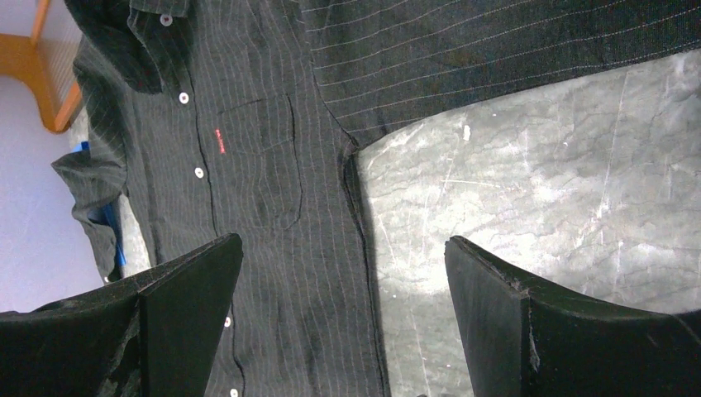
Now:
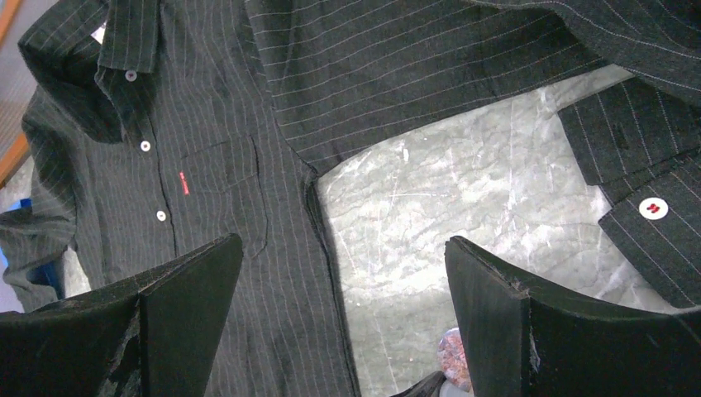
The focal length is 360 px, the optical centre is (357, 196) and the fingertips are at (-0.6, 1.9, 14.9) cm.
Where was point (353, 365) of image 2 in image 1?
[384, 357]
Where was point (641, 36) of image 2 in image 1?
out of view
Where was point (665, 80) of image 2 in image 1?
out of view
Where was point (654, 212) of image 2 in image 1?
out of view
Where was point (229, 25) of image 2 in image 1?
out of view
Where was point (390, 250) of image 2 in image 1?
[436, 243]
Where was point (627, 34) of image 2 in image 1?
out of view
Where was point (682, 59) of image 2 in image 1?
out of view
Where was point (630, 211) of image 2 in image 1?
out of view
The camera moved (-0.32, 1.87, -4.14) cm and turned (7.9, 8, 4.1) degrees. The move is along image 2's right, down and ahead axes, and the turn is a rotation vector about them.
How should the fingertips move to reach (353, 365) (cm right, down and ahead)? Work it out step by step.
Match in image 1: (384, 357)
Lens distortion: small
Corrected for the turn = (384, 357) rotated by (-7.9, -8, -4.1) degrees = (348, 420)
Disparity in y = 420 - 365 = 55 px
Pixels from centre = 420 - 196 = 224 px
Depth = (focal length × move down - pixels from centre × move ahead) / disparity = (360 × 1.87 - 224 × (-4.14)) / 55 = (673.2 - (-927.36)) / 55 = 1600.56 / 55 = 29.1 cm
Right of the camera = (x - centre x) × depth / focal length = (353 - 357) × 29.1 / 360 = -0.3 cm
Down from the camera = (y - centre y) × depth / focal length = (365 - 196) × 29.1 / 360 = 13.7 cm
Offset = (right, down, depth) - fingertips = (-0.3, 13.7, 29.1) - (-0.6, 1.9, 14.9) = (0.3, 11.8, 14.2) cm
If I closed now, would that point be between the fingertips? no
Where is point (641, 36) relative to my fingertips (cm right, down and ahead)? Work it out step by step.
Match in image 1: out of view, so can't triangulate
Estimated depth ≈ 16.8 cm
Right of the camera ≈ 13.5 cm
Down from the camera ≈ -7.6 cm
Offset = (right, down, depth) - fingertips = (13.5, -7.6, 16.8) - (-0.6, 1.9, 14.9) = (14.1, -9.5, 1.9) cm
If I closed now, would that point be between the fingertips? no
